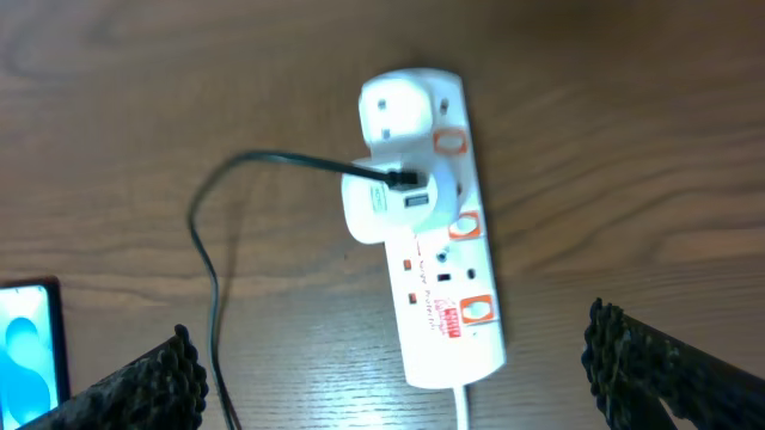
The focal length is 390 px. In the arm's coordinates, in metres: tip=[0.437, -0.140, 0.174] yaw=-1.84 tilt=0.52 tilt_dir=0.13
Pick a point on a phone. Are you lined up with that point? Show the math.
Phone: pixel (32, 352)
Where the gripper would land: (431, 278)
Gap right in the image: about -0.360 m
Gap up in the image: about -0.084 m
Image right, in the arm's axes = (cos(yaw), sin(yaw)) = (cos(-1.84), sin(-1.84)) = (-0.266, -0.964)
Image up, in the arm's axes = (-sin(yaw), cos(yaw)) = (0.964, -0.266)
Move = gap right * image right + gap up * image up = -0.360 * (-0.266, -0.964) + (-0.084) * (0.964, -0.266) = (0.015, 0.369) m
Target = tip + move = (0.437, -0.140) + (0.015, 0.369) = (0.452, 0.229) m
Distance to move = sqrt(0.015^2 + 0.369^2) = 0.369 m
Lined up (within 0.02 m)? 0.369 >= 0.02, so no
